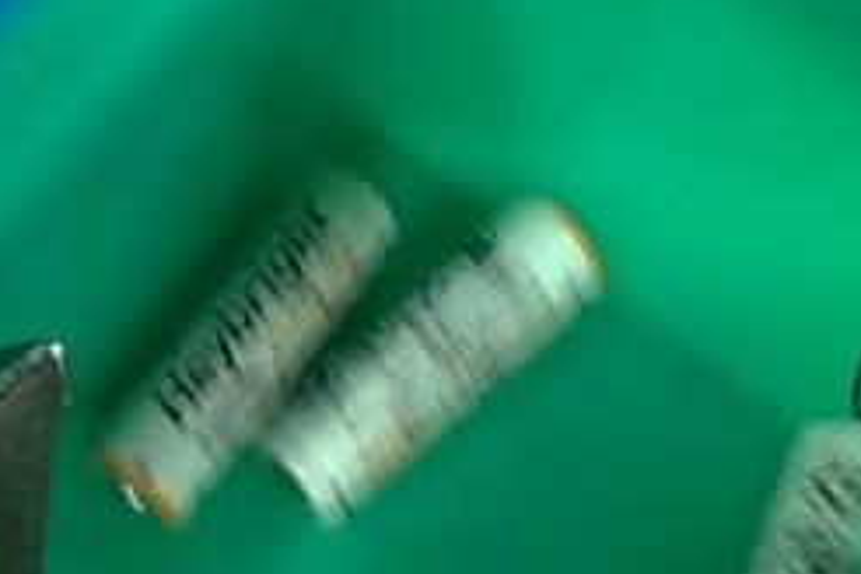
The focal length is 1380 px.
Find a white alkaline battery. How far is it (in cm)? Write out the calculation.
Location: (267, 320)
Edge pixels: (130, 498), (373, 190)
Size in the image = √((373 − 130)² + (498 − 190)²) = 392 px
Physical size ≈ 5.2 cm
Distance from the camera = focal length × physical size ÷ size in the image = 1380 × 5.2 ÷ 392 = 18.3 cm
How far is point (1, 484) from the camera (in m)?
0.087
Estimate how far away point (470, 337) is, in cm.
17.9
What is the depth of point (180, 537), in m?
0.176
